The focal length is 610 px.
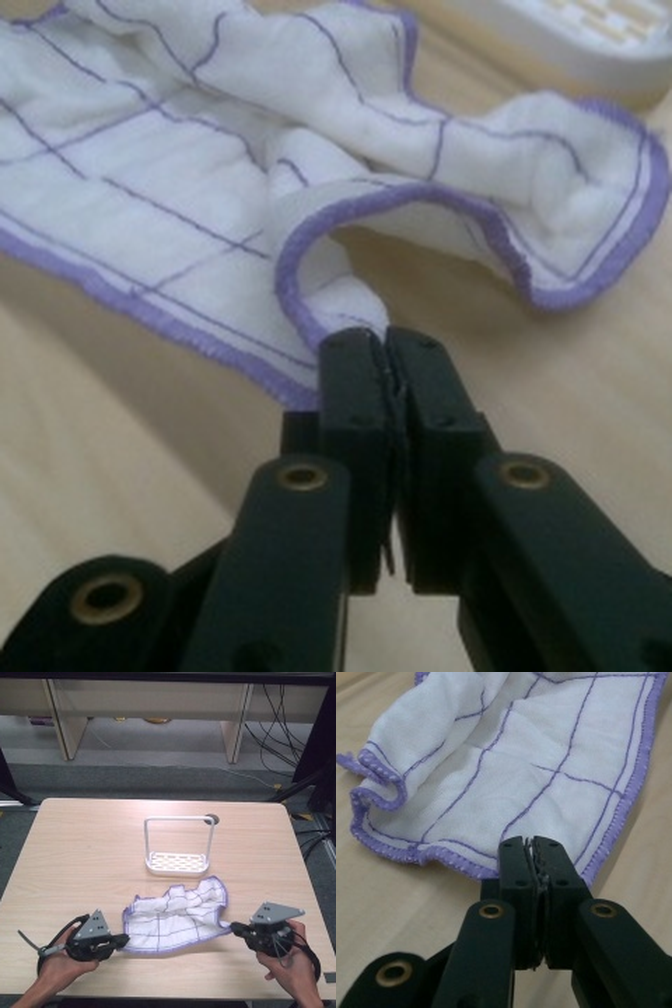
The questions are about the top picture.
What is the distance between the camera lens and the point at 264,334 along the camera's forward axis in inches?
6.69

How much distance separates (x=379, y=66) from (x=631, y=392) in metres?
0.14

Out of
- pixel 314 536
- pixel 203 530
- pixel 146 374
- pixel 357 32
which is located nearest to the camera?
pixel 314 536

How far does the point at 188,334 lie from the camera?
0.564 ft

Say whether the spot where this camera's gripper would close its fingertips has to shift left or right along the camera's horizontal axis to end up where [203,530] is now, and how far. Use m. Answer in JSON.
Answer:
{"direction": "left", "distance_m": 0.041}

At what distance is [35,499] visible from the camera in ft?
0.54

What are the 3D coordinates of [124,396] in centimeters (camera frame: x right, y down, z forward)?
(-6.3, 1.8, 17.9)

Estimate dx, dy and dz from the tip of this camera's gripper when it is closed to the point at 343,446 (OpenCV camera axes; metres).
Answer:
(-0.005, 0.006, -0.033)

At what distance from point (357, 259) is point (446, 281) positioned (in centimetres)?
3.1

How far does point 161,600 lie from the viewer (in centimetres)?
5.6

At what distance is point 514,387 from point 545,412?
11 millimetres

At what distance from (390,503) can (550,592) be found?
33 mm

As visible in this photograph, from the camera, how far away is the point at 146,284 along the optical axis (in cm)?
18.2

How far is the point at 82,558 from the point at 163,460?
0.106 feet

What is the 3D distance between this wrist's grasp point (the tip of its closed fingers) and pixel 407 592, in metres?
0.07

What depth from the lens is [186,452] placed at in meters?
0.17

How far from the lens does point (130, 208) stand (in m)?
0.20

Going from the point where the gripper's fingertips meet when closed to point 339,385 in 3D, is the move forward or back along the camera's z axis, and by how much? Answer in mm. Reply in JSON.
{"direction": "back", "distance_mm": 22}

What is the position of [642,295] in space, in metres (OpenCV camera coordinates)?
(0.101, -0.013, 0.203)

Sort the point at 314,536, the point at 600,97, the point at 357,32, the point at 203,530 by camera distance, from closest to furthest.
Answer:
1. the point at 314,536
2. the point at 203,530
3. the point at 357,32
4. the point at 600,97

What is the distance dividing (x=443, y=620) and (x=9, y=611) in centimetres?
10.9

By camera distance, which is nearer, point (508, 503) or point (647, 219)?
point (508, 503)

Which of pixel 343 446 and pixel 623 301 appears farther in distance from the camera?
pixel 623 301

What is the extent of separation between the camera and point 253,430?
17.6cm

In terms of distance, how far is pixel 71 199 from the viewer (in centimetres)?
20.1

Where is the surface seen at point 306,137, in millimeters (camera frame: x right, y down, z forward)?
(-10, -67, 205)

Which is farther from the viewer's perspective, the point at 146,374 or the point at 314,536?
the point at 146,374
